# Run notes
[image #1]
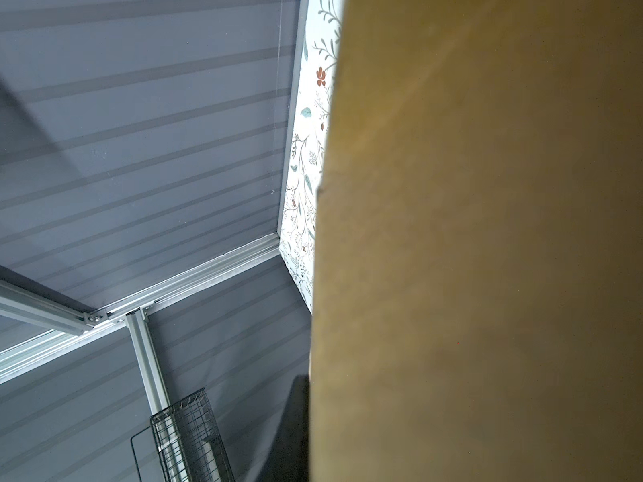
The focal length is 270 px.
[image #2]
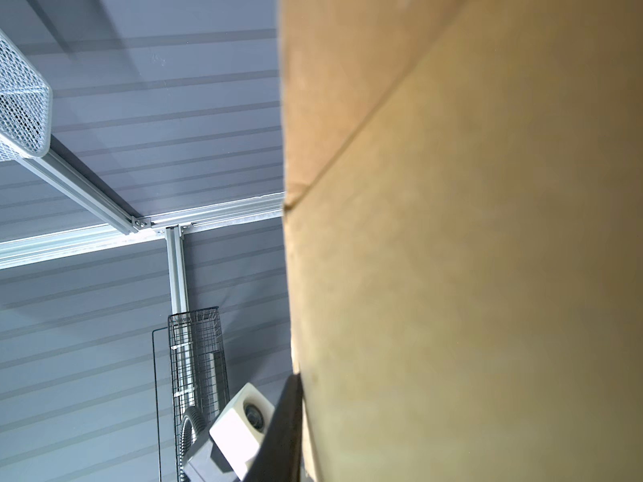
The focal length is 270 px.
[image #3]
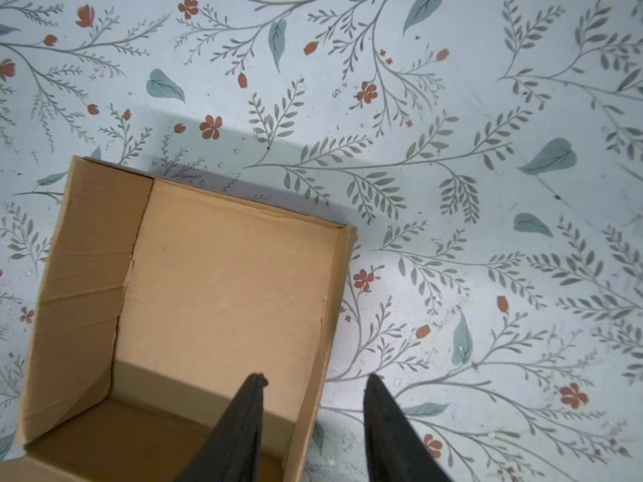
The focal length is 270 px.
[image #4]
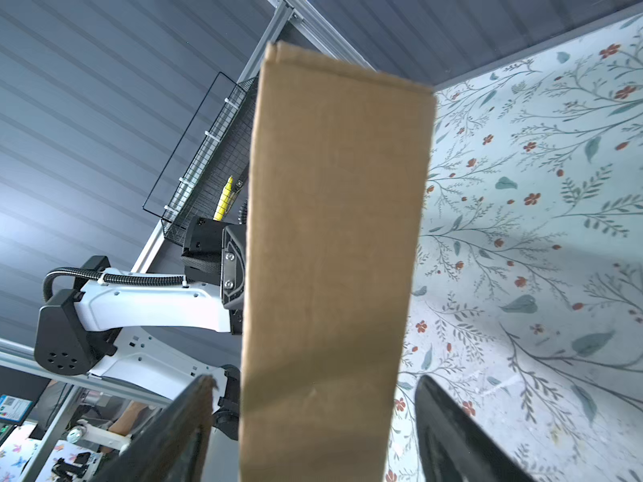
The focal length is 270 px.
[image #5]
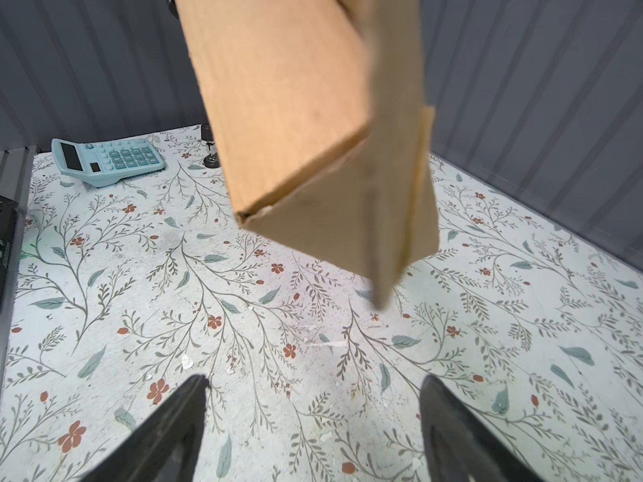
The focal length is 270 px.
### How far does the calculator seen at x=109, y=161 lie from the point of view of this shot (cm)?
about 44.5 centimetres

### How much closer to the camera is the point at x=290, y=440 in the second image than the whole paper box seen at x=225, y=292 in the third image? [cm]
11.8 centimetres

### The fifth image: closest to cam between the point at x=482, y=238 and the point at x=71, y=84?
the point at x=482, y=238

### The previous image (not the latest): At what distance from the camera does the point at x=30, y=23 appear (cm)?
about 51.1 centimetres

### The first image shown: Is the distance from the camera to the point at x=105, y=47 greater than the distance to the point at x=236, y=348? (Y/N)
N

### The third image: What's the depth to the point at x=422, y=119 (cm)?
about 17.3 centimetres

